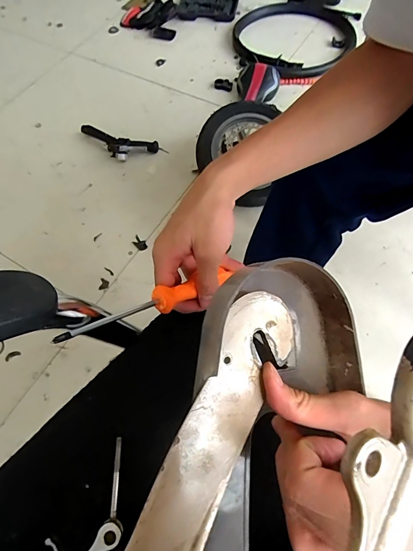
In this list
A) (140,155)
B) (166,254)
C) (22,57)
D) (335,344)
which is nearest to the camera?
(335,344)

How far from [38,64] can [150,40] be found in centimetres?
45.4

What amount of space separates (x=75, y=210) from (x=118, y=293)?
1.018 feet

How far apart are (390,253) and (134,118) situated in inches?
35.01

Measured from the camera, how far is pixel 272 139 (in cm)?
31.6

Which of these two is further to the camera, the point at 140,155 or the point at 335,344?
the point at 140,155

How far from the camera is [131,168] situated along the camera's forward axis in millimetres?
1080

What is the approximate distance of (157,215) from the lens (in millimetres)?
999

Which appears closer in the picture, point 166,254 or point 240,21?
point 166,254

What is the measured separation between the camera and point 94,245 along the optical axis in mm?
970

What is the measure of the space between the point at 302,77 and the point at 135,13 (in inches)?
31.14

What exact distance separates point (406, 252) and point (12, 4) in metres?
1.92

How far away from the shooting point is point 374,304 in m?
0.83

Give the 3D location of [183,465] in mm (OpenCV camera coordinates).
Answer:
(-13, 105, 199)

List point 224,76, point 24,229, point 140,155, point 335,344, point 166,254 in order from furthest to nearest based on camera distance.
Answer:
1. point 224,76
2. point 140,155
3. point 24,229
4. point 166,254
5. point 335,344

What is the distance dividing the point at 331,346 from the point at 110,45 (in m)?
1.57

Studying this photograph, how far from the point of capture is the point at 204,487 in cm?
20.3

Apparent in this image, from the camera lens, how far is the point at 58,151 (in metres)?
1.13

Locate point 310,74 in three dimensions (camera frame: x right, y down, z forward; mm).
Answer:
(359, -696, 1176)

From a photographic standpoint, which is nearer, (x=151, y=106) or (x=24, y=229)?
(x=24, y=229)

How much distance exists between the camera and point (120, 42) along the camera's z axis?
4.551ft

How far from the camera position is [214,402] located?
205 mm

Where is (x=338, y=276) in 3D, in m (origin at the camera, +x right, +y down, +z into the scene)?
(0.330, 0.002, 0.873)
